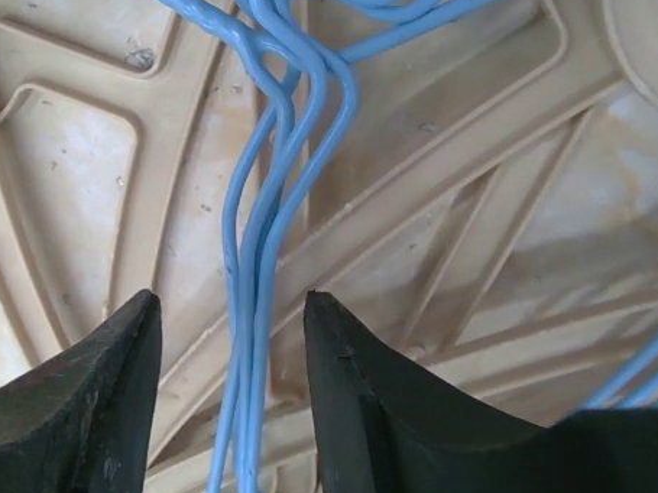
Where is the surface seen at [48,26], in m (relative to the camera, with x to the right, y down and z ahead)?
(-0.082, -0.064, 0.171)

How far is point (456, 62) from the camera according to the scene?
0.560 feet

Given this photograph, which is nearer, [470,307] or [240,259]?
[240,259]

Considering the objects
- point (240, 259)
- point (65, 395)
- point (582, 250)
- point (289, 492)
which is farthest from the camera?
point (289, 492)

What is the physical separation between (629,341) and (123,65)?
172 mm

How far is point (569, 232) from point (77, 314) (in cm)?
16.1

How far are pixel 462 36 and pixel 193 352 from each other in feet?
0.412

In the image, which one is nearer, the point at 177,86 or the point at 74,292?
the point at 177,86

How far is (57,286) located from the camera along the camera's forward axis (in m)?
0.209

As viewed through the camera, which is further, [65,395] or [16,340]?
[16,340]

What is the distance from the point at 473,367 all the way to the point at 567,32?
4.00 inches

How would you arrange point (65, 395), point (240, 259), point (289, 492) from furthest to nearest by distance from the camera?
point (289, 492) > point (240, 259) > point (65, 395)

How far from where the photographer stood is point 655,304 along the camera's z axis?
0.649ft

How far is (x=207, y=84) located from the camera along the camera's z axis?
6.93 inches

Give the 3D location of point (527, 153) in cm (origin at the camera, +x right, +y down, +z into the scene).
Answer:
(5.4, -2.6, 18.1)

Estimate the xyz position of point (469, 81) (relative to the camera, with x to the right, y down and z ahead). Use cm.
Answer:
(3.7, -4.5, 17.3)

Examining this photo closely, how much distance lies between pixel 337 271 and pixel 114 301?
81 millimetres

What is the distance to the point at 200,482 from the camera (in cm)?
21.8

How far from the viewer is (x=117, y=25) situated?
17.0 cm

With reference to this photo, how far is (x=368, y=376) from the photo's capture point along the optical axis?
9.5 cm

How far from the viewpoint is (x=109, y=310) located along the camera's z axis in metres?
0.209

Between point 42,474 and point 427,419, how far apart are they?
0.044m

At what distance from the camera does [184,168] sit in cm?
18.8
